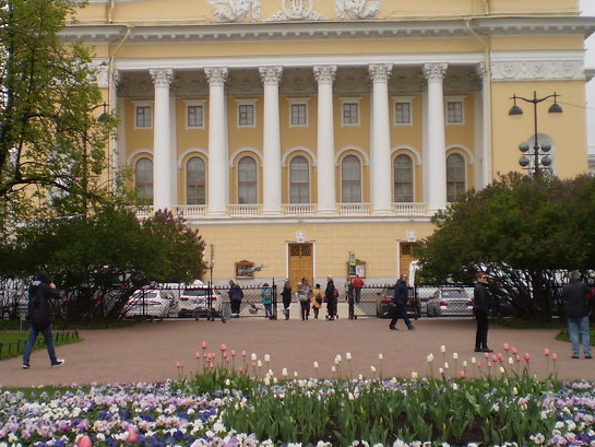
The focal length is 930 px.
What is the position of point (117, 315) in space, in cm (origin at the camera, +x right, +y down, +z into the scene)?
(-595, 303, 3063)

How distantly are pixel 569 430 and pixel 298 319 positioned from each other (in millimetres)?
24955

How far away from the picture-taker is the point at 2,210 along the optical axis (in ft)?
93.7

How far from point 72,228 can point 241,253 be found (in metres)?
21.1

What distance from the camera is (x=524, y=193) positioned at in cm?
2992

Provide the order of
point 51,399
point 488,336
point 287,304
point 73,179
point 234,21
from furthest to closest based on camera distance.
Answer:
point 234,21 → point 287,304 → point 73,179 → point 488,336 → point 51,399

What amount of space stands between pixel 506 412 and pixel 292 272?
41.6 m

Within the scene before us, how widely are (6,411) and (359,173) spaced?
46.2 m

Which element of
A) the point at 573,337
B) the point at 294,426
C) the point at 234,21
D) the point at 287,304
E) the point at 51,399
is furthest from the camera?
the point at 234,21

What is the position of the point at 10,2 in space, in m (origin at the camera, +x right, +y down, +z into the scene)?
(-8.55, -6.58, 27.26)

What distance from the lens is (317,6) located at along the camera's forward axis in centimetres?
5136

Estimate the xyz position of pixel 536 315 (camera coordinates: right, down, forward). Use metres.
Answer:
(7.58, 2.91, 30.37)

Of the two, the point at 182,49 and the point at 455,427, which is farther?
the point at 182,49

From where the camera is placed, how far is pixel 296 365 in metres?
16.7

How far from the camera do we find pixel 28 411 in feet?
31.9

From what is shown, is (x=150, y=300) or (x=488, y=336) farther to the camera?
(x=150, y=300)

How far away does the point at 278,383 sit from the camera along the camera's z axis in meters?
11.2

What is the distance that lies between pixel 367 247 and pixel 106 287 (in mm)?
22858

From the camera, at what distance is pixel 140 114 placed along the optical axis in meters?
54.4

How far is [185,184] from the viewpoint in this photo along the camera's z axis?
54433mm

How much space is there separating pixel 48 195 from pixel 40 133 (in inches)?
390

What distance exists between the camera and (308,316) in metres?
35.5
